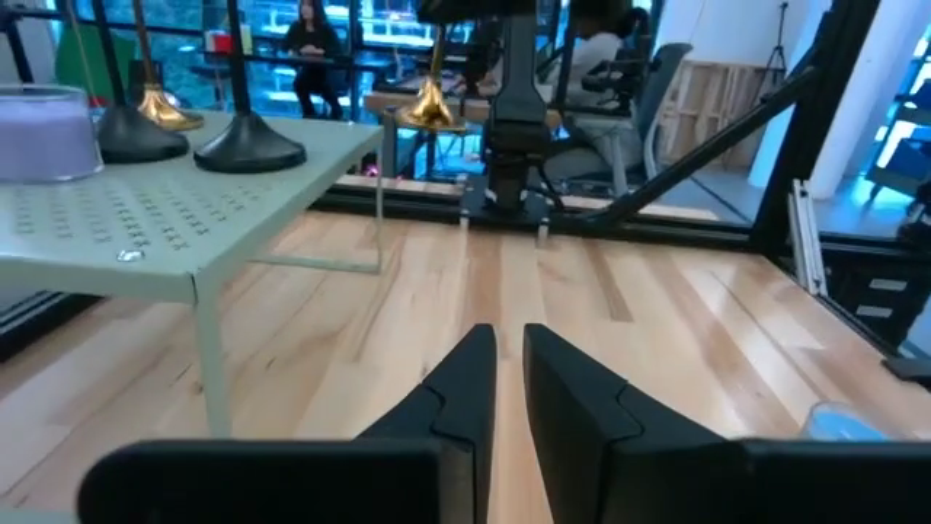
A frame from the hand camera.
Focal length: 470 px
Looking down the gripper's axis, the fingertips are behind the jar near (50, 152) by 5.8 inches.
Reaching the gold holder near (166, 109) means the fingers travel 10.0 inches to the left, 1.8 inches up and 11.7 inches forward.
In the photo, the jar near (50, 152) is found to the left of the gripper.
In the wrist view, the vertical jog that puts the tool tip in line with the jar near (50, 152) is 1.1 inches up.
